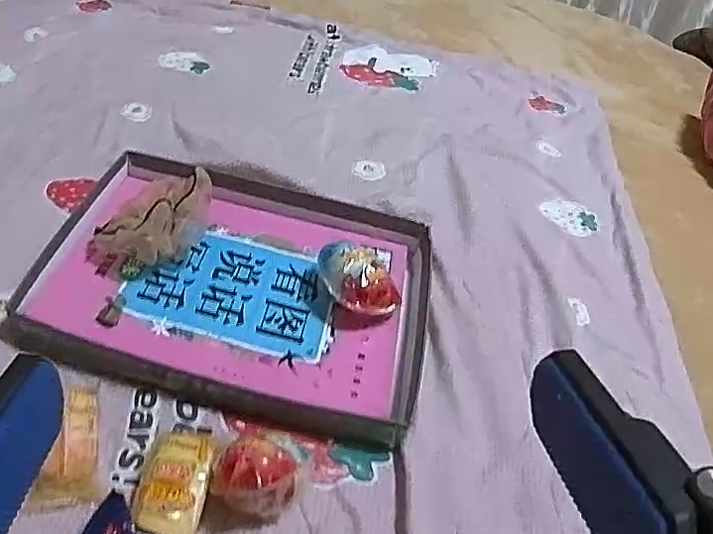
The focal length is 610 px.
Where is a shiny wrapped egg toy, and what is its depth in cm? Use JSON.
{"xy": [357, 275], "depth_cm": 47.1}
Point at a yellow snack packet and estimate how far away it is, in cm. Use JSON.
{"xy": [176, 488], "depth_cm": 31.7}
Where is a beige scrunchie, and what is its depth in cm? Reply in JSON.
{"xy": [159, 224], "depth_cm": 48.1}
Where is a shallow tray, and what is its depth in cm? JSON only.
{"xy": [412, 338], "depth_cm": 46.8}
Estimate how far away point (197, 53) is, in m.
0.822
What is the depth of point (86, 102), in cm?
68.3
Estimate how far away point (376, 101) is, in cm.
79.4
